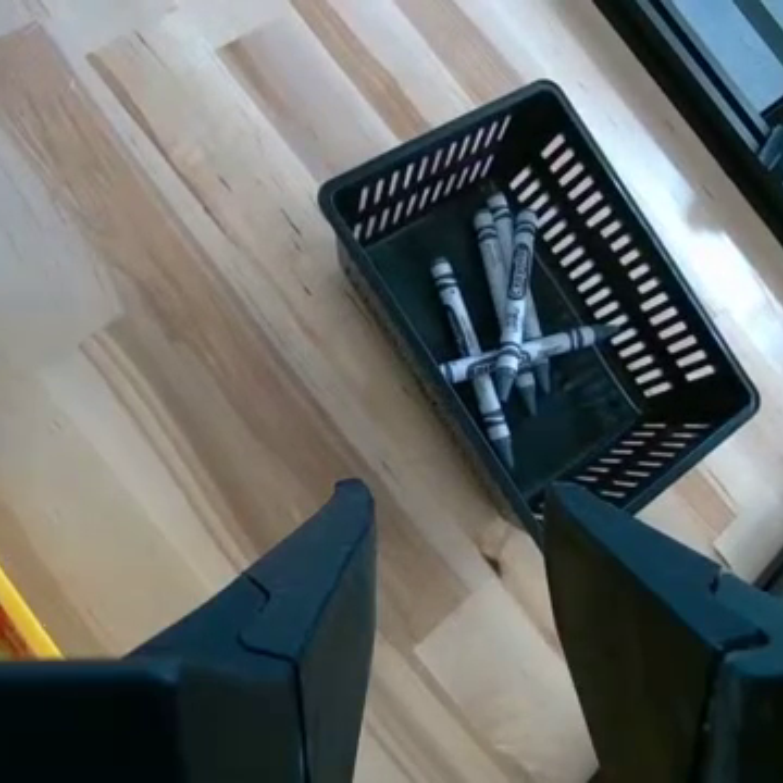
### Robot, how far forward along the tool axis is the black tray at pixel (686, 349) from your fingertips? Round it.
Roughly 18 cm.

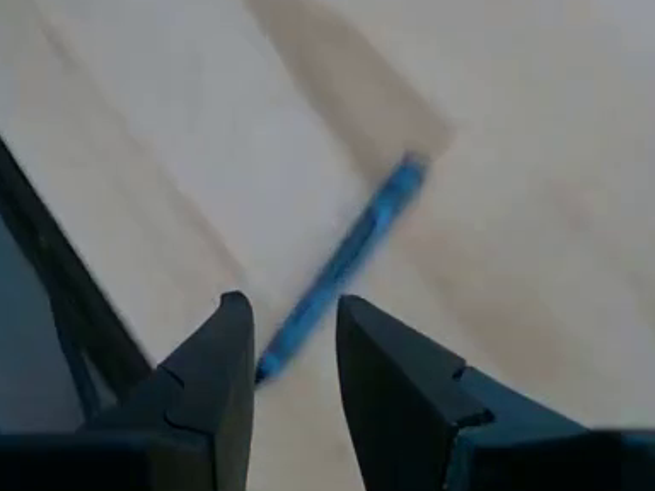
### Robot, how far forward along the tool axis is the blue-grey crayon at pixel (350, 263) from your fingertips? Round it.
Roughly 6 cm.

